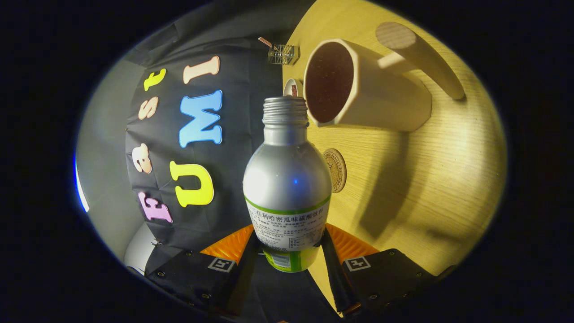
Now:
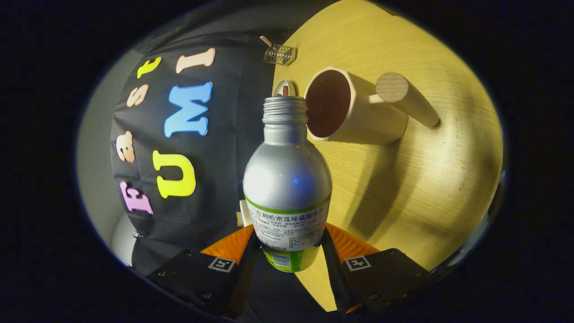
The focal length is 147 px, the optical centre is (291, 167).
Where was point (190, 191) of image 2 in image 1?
[209, 200]
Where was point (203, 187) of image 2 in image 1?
[222, 195]
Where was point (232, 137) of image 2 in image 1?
[248, 144]
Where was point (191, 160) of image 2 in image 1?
[208, 169]
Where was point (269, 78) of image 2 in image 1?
[278, 81]
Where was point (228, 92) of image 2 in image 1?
[238, 99]
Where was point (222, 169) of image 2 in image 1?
[240, 176]
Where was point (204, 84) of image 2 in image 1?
[213, 92]
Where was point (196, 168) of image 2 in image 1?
[213, 177]
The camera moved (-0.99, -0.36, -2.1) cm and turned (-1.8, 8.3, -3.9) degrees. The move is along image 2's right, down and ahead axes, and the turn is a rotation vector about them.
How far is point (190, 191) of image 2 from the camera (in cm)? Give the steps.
In image 1: (209, 200)
Lens distortion: too large to triangulate
Depth by eye ~ 68.7 cm
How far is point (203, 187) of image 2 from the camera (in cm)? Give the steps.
In image 1: (222, 195)
Lens distortion: too large to triangulate
Depth by eye ~ 71.1 cm
